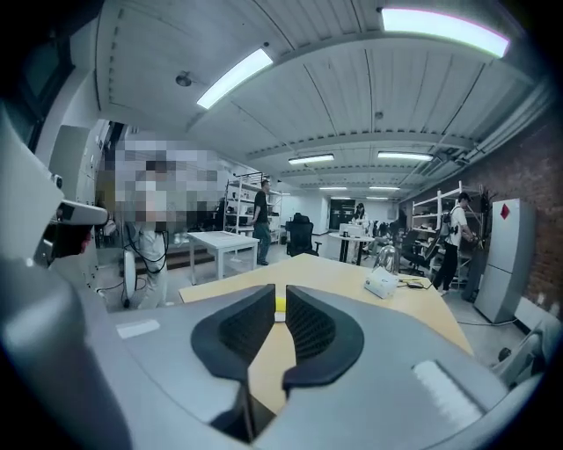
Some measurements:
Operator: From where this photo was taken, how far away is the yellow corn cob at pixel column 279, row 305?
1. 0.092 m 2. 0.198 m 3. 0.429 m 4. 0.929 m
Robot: 3.
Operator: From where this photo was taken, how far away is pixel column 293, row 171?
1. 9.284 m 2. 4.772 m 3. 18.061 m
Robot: 2.
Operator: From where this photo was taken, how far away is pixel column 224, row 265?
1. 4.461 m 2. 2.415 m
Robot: 2.
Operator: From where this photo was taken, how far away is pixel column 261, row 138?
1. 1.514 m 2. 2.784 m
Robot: 2.
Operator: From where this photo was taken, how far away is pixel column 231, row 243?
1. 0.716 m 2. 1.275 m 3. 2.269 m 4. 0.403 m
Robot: 2.
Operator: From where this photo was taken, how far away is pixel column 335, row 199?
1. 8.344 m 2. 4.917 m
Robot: 2.
